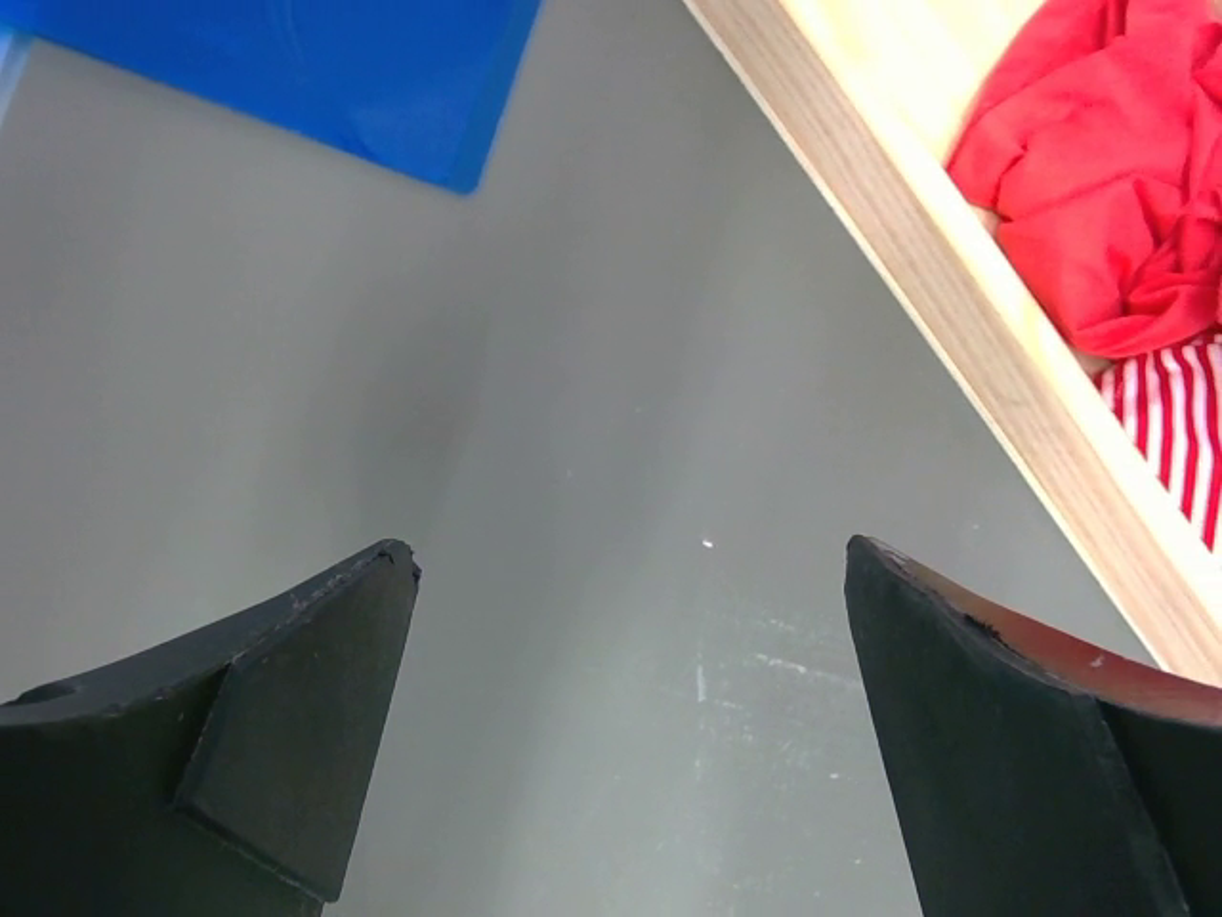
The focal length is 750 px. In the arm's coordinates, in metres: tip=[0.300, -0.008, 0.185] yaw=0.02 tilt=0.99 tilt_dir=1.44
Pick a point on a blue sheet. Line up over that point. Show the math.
Blue sheet: pixel (401, 85)
Where the gripper would land: (544, 546)
Offset right in the picture ≈ -0.063 m
Offset up in the picture ≈ 0.192 m
Picture right, in the arm's axes = (cos(yaw), sin(yaw)) = (cos(0.02), sin(0.02)) = (1.000, 0.020)
Picture up, in the arm's axes = (-sin(yaw), cos(yaw)) = (-0.020, 1.000)
Move = offset right * picture right + offset up * picture up = -0.063 * (1.000, 0.020) + 0.192 * (-0.020, 1.000) = (-0.067, 0.191) m
Goal = tip + move = (0.300, -0.008) + (-0.067, 0.191) = (0.233, 0.183) m
Distance to move = sqrt((-0.067)^2 + 0.191^2) = 0.202 m
Already lined up (within 0.02 m)? 0.202 >= 0.02, so no
